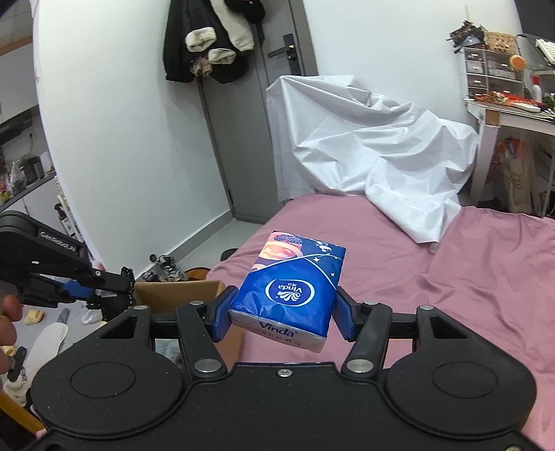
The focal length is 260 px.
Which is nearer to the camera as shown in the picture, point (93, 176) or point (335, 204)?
point (335, 204)

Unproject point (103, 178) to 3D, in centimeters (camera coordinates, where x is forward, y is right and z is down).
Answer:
(103.4, -89.0, -24.2)

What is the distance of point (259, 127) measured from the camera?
4.340ft

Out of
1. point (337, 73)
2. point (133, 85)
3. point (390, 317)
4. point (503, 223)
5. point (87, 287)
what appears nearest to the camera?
point (390, 317)

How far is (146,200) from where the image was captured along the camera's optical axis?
1253mm

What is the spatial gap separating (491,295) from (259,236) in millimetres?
472

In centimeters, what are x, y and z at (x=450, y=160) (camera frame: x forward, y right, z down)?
(57.8, 44.6, -18.3)

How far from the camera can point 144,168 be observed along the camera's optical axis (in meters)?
1.214

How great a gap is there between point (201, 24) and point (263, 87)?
0.465 m

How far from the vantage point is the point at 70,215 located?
107.1 centimetres

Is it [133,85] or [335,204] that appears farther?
[133,85]

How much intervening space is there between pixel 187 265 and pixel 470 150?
1418mm

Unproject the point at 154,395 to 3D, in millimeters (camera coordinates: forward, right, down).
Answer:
(42, -28, 36)

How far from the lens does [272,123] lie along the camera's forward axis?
2.613 feet

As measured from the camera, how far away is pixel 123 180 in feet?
3.695

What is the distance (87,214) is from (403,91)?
150.8 cm

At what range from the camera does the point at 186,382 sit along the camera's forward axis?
0.050 meters

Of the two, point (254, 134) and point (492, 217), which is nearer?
point (492, 217)

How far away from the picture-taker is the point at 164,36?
1.064 m

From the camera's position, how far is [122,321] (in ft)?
0.243

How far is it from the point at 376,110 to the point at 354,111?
7.6 cm

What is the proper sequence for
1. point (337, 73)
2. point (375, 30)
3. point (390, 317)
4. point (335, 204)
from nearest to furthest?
1. point (390, 317)
2. point (335, 204)
3. point (375, 30)
4. point (337, 73)

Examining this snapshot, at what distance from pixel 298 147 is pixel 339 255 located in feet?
1.974
